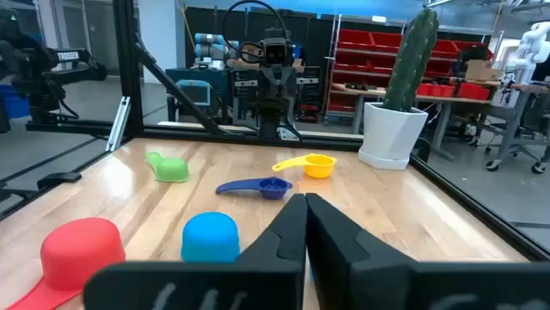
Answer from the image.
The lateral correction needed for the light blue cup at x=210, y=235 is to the left.
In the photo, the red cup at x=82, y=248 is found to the left of the gripper.
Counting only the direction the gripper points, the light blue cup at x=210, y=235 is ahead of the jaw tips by 6.7 in.
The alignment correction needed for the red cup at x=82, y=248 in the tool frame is 8.0 in to the left and 5.0 in down.
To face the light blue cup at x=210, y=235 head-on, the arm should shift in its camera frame down.
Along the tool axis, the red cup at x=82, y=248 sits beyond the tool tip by 5.1 in.
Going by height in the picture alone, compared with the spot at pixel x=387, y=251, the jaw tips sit higher.
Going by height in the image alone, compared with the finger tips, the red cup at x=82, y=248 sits lower.
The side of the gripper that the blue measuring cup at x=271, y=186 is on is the left.
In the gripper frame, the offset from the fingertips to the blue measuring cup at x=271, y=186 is 0.7 in to the left, 6.5 in down and 13.5 in forward.
